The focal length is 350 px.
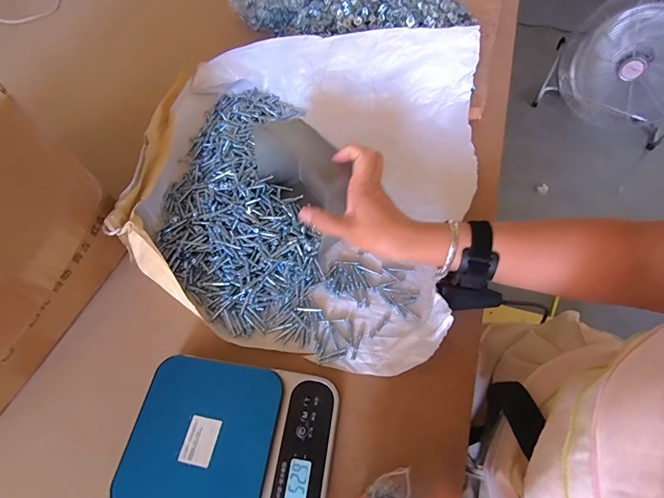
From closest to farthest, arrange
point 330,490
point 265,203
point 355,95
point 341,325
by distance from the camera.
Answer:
point 330,490
point 341,325
point 265,203
point 355,95

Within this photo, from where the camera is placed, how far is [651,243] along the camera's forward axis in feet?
0.973

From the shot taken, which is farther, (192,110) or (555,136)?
(555,136)

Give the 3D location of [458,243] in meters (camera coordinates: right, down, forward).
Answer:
(0.131, -0.006, 0.361)

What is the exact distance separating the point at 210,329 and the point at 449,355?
27.8cm

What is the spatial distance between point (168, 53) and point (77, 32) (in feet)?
0.614

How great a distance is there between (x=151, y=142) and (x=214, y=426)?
404mm

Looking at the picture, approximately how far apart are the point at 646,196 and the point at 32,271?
1.889 metres

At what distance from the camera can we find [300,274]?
0.450 metres

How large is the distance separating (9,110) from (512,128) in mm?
1639

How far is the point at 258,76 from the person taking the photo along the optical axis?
62.1 centimetres

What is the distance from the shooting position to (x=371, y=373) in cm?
39.5

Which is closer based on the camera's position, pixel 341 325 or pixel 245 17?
pixel 341 325

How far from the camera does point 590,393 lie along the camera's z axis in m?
0.240

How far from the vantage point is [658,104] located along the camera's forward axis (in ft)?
4.259

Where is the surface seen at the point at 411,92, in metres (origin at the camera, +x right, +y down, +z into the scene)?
(0.130, -0.254, 0.565)

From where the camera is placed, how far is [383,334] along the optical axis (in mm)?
420

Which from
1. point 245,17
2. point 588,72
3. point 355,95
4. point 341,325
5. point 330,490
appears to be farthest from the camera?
point 588,72

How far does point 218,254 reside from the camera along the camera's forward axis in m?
0.461

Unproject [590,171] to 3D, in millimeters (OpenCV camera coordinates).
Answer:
(1086, -325, 1447)

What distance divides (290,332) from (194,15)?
2.797ft

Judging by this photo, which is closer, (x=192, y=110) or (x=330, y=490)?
(x=330, y=490)

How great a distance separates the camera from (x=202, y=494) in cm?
32.2
